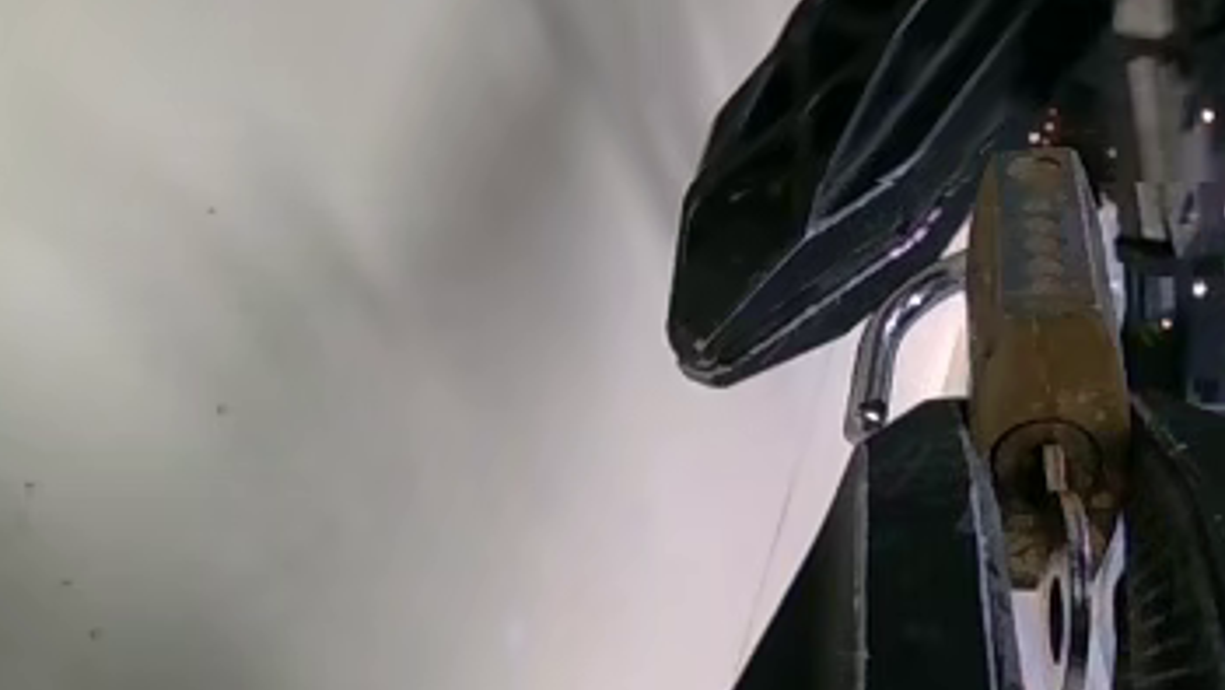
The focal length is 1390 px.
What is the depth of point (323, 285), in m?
0.167
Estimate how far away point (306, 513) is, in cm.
16.2
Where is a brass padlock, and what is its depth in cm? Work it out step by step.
Position in the image: (1041, 355)
Edges: (969, 369), (1120, 365)
Span in pixels = √((1120 - 969)² + (369 - 365)²) = 151 px
True span ≈ 1.1 cm
Distance from the camera = focal length · true span / span in pixels = 1390 · 1.1 / 151 = 10.1 cm
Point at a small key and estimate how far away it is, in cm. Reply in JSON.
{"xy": [1062, 611], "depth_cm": 9.6}
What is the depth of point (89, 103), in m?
0.136
